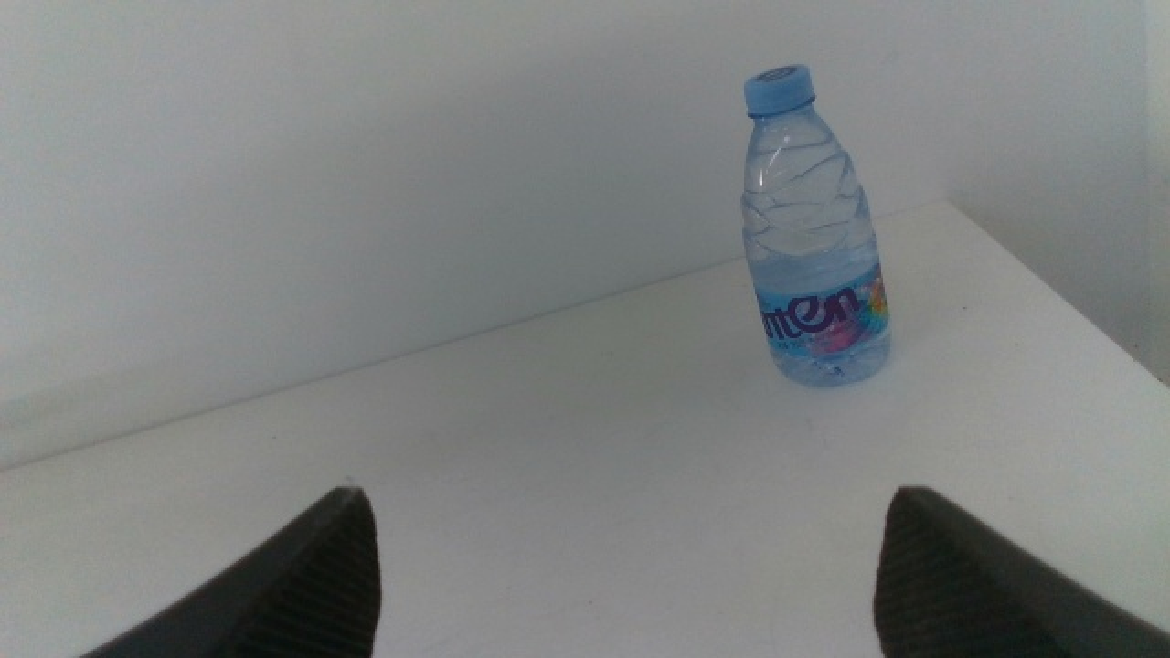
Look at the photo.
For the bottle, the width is 61 mm.
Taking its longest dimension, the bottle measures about 165 mm.
